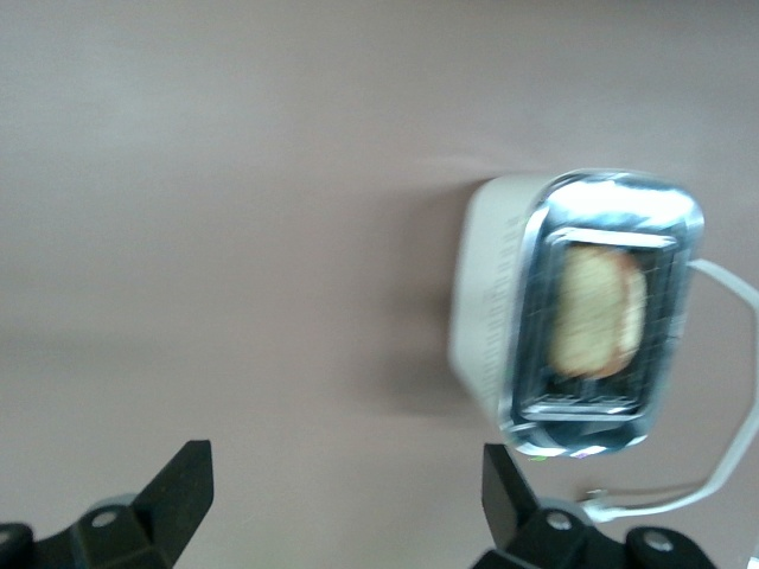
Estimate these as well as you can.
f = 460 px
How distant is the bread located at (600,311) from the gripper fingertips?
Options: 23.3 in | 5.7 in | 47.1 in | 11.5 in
11.5 in

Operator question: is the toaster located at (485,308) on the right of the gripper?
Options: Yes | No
Yes

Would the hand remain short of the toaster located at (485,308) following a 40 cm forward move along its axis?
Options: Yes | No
No

